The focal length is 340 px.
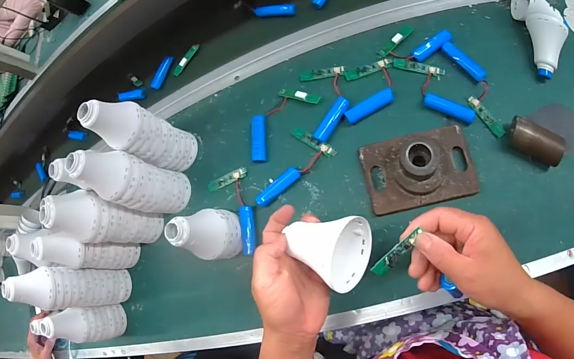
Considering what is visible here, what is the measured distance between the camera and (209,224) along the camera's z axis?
0.39 m

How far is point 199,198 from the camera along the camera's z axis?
48.7 centimetres

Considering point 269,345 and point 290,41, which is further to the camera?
point 290,41

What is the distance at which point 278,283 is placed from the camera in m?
0.27

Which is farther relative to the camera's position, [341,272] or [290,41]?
[290,41]

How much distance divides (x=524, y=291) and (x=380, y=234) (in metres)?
0.20

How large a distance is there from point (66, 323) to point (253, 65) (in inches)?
19.24

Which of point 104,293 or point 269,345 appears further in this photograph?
point 104,293

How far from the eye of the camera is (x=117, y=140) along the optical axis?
371 millimetres

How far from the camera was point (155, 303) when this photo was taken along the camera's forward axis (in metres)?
0.48

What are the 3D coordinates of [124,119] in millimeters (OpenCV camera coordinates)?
(-190, -78, 361)

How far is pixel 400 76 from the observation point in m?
0.41

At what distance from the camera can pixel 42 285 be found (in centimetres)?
34.5

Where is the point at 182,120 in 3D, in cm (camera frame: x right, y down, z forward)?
(-16.9, -10.2, 52.7)

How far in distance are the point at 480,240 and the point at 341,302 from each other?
209mm

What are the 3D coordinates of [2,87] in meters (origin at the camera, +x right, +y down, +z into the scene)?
(-1.004, -0.406, 0.851)

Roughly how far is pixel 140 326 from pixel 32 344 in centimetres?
33.8

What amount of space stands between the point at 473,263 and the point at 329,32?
377mm

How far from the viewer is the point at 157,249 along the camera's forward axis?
49.8 cm

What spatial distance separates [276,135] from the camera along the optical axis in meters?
0.46

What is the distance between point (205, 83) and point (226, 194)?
0.628 ft
